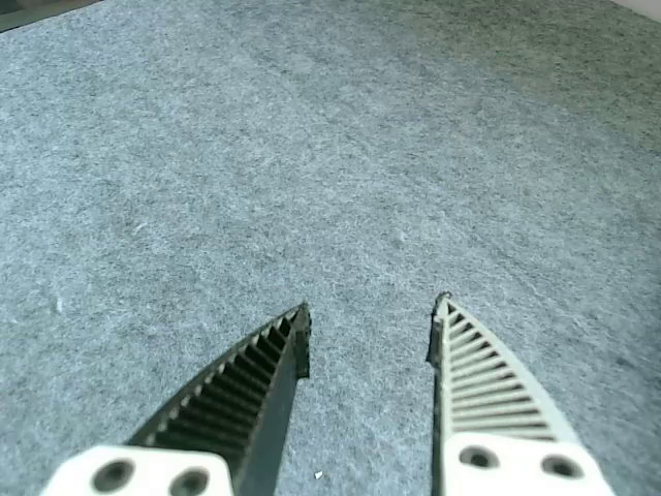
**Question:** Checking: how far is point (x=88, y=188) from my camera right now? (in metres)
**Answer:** Maybe 0.246 metres.

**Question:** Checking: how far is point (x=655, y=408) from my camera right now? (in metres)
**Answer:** Maybe 0.192 metres.

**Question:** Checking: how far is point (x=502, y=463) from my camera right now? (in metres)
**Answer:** Maybe 0.074 metres.

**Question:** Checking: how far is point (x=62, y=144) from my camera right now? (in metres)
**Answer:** Maybe 0.264 metres.

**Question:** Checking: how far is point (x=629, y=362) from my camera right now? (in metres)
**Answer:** Maybe 0.204 metres.

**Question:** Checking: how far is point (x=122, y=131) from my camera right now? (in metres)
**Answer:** Maybe 0.273 metres.

